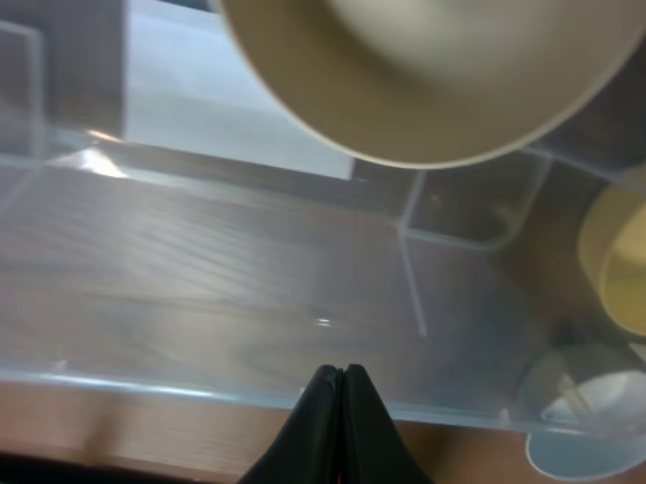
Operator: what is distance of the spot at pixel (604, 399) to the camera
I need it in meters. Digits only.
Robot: 0.370
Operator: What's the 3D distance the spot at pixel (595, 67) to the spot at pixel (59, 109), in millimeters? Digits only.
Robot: 257
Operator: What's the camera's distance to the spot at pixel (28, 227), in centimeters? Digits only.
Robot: 26.2
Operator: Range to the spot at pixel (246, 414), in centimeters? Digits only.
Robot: 35.1
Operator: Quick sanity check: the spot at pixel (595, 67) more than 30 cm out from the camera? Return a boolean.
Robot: false
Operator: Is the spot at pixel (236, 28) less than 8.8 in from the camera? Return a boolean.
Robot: true
